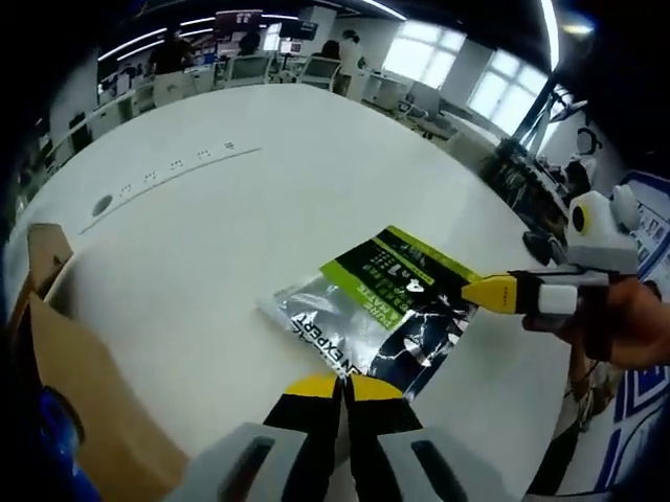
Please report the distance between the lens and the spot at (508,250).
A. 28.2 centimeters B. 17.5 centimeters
A
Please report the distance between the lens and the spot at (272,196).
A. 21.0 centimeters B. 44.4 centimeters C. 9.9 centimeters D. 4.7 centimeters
A
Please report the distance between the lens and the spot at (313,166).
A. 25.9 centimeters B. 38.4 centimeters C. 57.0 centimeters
A
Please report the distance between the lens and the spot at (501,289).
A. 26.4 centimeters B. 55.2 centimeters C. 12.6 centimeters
C
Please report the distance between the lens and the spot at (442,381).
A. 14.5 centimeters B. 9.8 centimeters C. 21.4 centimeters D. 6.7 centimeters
A
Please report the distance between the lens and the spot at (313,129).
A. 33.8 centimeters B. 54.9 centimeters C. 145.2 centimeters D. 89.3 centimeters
A
